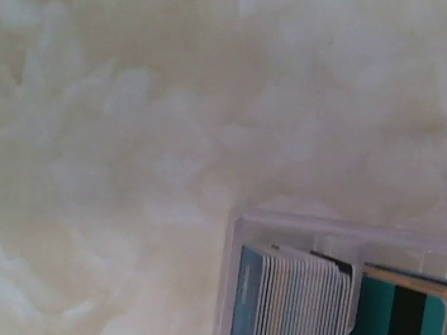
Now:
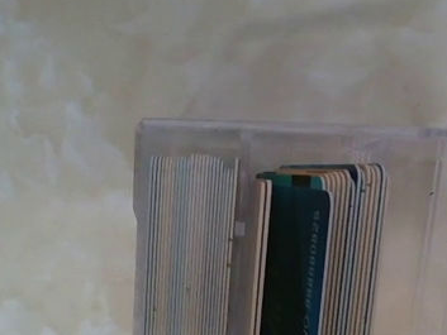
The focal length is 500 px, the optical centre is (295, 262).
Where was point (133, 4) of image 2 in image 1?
[4, 114]
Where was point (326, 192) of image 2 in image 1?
moved
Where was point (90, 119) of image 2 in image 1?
out of view
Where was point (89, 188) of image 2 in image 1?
out of view
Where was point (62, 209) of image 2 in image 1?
out of view
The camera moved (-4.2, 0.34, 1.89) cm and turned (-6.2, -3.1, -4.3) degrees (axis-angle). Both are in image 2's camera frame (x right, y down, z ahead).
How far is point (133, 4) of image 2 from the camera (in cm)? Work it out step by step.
Match in image 1: (4, 114)
Lens distortion: small
Without the rotation = (4, 114) rotated by (6.2, 3.1, 4.3) degrees = (42, 37)
Parallax in x = 42 − 133 = -91 px
Pixels from centre = 42 − 295 = -253 px
Depth = (focal length × move right − pixels from centre × move ahead) / parallax = (500 × (-4.2) − (-253) × 1.89) / (-91) = (-2100 − (-478.17)) / (-91) = -1621.83 / (-91) = 17.8 cm
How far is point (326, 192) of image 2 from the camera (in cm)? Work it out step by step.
Match in image 1: it moved, so can't triangulate
Estimated depth ≈ 9.7 cm
